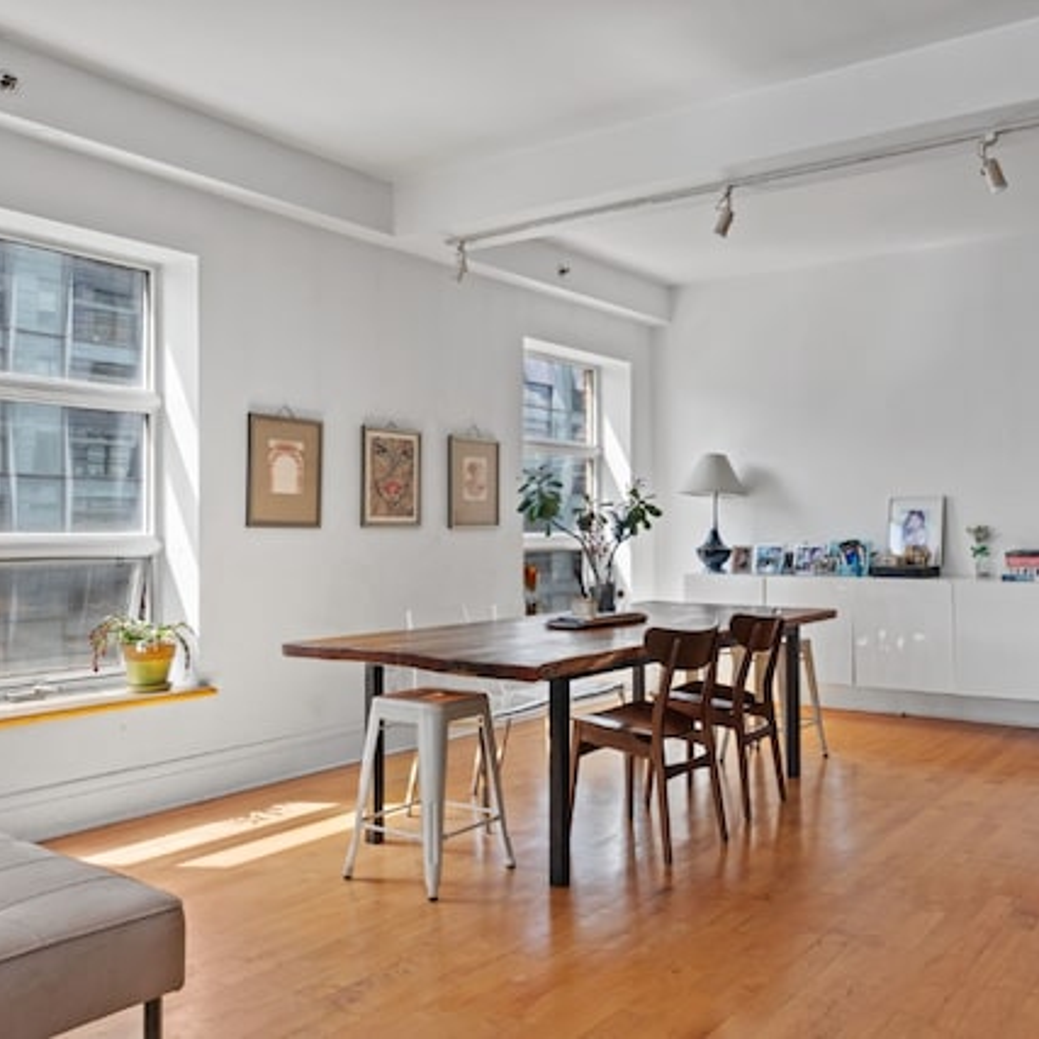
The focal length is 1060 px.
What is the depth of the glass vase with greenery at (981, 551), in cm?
643.8
